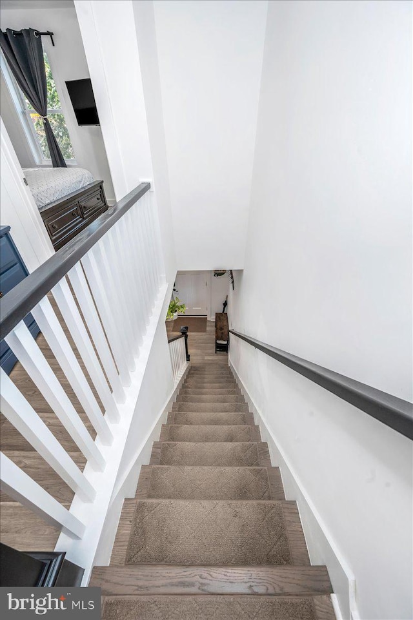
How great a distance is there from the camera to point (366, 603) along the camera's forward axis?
77cm

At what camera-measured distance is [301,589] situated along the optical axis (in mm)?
940

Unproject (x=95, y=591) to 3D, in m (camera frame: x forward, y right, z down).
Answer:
(0.86, -0.37, 0.94)

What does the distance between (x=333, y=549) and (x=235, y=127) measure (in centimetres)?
308

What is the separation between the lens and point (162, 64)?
2.19 meters

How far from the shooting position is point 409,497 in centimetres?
61

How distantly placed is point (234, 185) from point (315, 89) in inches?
70.9

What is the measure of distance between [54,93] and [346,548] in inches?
253

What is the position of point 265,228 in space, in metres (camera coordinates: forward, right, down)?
(2.18, 0.50, -0.69)

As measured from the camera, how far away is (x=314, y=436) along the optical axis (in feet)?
3.72

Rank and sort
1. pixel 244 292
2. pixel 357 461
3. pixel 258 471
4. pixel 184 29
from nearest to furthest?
pixel 357 461 < pixel 258 471 < pixel 184 29 < pixel 244 292

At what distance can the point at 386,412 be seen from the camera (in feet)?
1.91

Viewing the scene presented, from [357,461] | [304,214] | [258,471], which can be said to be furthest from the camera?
[258,471]

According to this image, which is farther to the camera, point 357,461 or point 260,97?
point 260,97

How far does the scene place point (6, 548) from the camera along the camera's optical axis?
1.89ft

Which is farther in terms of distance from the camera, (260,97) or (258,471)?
(260,97)

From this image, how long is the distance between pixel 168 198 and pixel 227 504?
2701mm

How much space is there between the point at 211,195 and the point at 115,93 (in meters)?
1.37

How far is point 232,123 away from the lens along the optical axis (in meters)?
2.49

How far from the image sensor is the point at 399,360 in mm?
651

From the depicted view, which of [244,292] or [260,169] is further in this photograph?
[244,292]

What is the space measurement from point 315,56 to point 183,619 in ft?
7.31

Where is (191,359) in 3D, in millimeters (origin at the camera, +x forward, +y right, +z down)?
(6109, -359, 1167)
